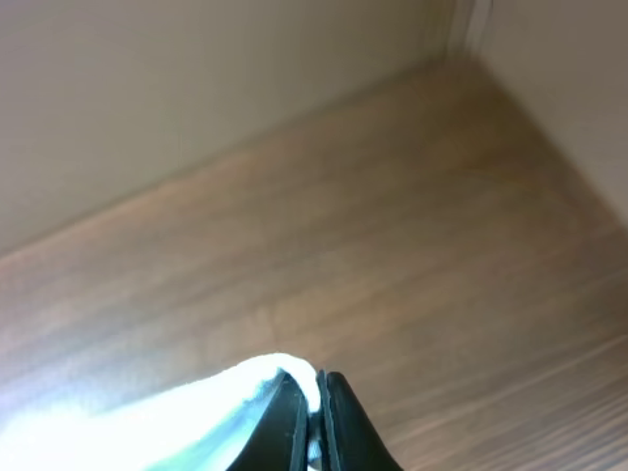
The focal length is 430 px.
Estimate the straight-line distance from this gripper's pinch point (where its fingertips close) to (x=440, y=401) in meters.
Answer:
0.46

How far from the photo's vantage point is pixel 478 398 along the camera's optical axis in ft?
1.61

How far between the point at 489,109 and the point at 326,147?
0.26m

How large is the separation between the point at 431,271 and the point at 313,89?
1.124 feet

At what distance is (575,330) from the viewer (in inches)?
19.69

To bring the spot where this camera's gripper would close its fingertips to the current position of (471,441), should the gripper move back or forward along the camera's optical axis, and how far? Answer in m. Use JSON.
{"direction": "forward", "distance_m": 0.379}

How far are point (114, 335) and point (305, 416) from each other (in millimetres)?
628

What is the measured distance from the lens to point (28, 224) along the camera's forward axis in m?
0.69

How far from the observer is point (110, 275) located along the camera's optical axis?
66.7cm

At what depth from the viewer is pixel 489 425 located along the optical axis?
1.564ft

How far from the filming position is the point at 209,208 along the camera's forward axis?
681mm

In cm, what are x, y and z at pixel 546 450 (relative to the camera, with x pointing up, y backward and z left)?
(-23.5, -45.6, -25.4)

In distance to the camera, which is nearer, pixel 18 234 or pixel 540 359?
pixel 540 359

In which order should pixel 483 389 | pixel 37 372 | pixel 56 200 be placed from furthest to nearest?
pixel 56 200 → pixel 37 372 → pixel 483 389

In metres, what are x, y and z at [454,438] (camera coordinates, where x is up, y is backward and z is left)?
(-0.232, -0.479, -0.161)

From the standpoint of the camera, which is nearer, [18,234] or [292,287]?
[292,287]

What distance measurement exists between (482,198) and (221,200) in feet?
1.30

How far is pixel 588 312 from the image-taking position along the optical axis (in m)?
0.51

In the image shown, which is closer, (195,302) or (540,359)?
(540,359)

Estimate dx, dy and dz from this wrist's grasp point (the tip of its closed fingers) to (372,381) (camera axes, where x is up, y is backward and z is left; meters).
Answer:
(-0.145, -0.428, -0.071)

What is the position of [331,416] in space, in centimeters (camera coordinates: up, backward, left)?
(-3.0, -7.0, -0.3)

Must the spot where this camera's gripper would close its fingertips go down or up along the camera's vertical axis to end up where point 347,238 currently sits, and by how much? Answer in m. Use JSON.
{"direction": "up", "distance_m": 0.030}

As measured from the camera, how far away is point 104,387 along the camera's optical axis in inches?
23.24

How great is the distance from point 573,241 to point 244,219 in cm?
46.3

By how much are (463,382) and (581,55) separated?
0.43 metres

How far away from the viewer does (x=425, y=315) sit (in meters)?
0.54

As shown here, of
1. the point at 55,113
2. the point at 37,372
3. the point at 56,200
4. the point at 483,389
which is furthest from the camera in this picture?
the point at 56,200
